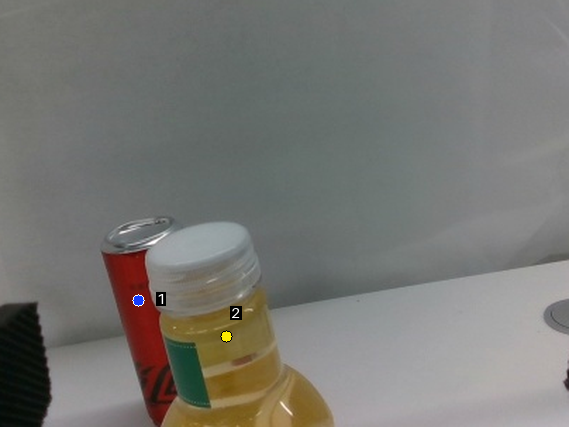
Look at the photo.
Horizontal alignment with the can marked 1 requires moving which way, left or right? left
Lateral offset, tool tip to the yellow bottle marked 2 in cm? left 2.7 cm
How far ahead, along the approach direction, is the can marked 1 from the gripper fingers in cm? 27.3 cm
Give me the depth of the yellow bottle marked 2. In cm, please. 21.7 cm
